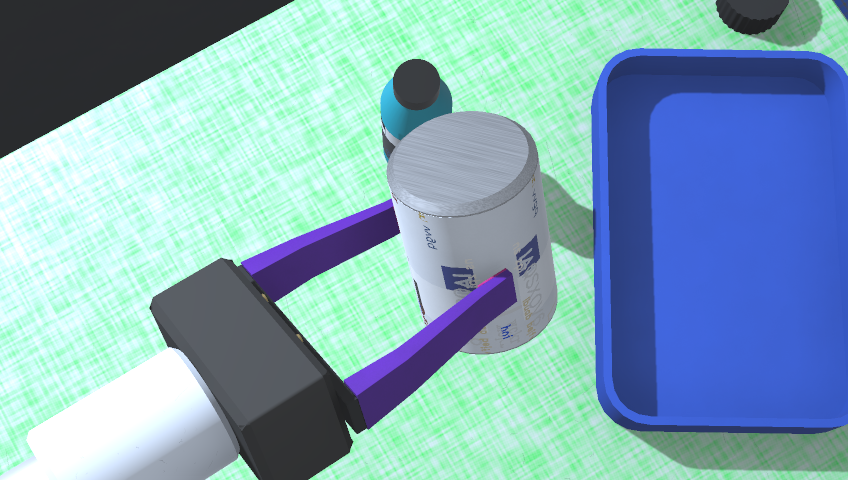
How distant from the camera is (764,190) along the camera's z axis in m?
0.966

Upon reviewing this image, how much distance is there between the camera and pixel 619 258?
3.125 feet

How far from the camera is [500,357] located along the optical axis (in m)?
0.937

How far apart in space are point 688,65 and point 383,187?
0.238 meters

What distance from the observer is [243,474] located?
91.5 centimetres

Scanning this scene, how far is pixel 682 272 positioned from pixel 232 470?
1.128ft

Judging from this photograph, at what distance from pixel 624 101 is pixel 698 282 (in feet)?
0.472

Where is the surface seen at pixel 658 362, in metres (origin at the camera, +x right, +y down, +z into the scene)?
(0.164, 0.085, 0.934)

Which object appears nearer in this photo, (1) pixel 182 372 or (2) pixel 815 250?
(1) pixel 182 372

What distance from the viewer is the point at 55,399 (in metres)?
0.927

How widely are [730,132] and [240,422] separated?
51.8 centimetres

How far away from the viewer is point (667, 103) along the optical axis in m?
0.982

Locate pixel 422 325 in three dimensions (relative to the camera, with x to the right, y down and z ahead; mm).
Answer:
(-1, 60, 942)

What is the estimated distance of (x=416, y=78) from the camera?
33.35 inches

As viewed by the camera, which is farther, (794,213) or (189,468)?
(794,213)

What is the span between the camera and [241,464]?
0.917 m

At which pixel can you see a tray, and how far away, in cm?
[721, 241], 95.6 cm

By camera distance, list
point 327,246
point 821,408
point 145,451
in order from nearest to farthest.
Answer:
point 145,451 < point 327,246 < point 821,408
